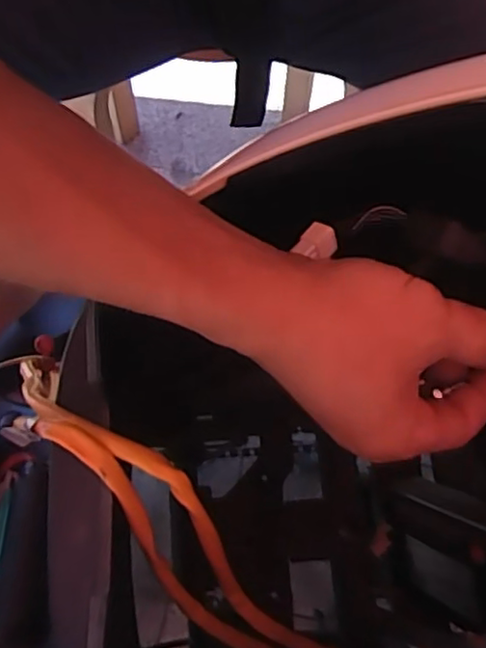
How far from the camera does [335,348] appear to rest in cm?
23.4

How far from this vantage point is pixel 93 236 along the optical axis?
0.206 metres

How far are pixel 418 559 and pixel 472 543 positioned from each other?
0.071 m

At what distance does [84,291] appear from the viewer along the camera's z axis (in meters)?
0.217

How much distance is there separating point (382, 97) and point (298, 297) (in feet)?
0.405

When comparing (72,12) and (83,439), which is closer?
(83,439)

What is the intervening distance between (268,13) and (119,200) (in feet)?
0.833

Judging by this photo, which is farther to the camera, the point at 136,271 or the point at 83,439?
the point at 83,439

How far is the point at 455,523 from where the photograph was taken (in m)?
0.435

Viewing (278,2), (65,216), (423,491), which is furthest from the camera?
(423,491)

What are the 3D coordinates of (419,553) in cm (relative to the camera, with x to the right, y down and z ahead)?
(13.4, 17.4, 47.4)

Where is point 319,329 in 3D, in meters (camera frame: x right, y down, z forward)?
(0.028, 0.002, 0.233)

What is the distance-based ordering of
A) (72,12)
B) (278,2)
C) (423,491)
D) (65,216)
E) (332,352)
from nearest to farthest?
(65,216), (332,352), (72,12), (278,2), (423,491)

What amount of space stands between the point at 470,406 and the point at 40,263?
184mm

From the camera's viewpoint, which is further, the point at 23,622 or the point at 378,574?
the point at 378,574

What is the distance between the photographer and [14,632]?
0.458 meters

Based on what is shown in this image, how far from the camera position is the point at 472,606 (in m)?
0.434

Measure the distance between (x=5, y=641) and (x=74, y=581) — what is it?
0.793ft

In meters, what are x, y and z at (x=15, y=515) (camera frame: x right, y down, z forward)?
(-0.176, 0.149, 0.484)

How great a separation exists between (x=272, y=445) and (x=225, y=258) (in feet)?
1.227

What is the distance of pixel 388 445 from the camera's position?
24.9 cm

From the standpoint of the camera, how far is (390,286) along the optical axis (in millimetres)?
239

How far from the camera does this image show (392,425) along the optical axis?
244 millimetres
